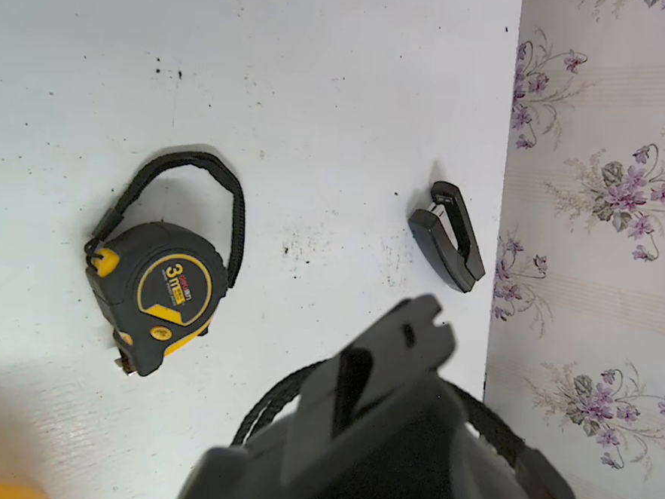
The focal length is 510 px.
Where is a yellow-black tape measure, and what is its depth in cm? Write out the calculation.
Location: (158, 274)
Edge pixels: (115, 338), (222, 161)
Apparent size = √((222 − 115)² + (338 − 161)²) = 207 px
Real size ≈ 11.2 cm
Depth = focal length × real size / apparent size = 510 × 11.2 / 207 = 27.6 cm
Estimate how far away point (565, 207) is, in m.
0.593
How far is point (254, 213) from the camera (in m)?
0.330
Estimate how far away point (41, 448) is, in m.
0.266
